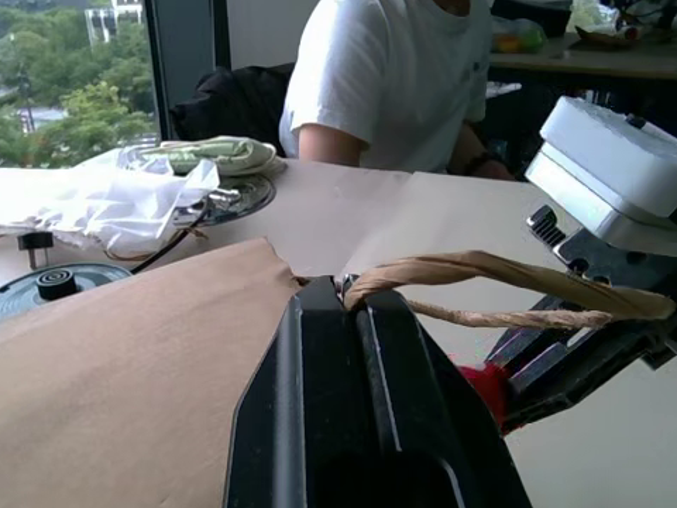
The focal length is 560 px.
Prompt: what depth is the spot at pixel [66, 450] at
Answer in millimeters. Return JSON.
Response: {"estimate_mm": 166}

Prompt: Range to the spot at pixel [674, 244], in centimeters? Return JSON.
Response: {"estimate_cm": 14.4}

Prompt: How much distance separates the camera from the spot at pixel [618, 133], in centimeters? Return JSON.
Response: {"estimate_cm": 13.7}

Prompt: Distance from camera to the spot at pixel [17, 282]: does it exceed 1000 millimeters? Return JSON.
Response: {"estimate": false}

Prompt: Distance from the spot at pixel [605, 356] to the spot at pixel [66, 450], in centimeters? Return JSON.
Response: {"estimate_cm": 16.8}

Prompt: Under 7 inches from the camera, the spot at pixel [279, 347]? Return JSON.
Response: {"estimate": true}

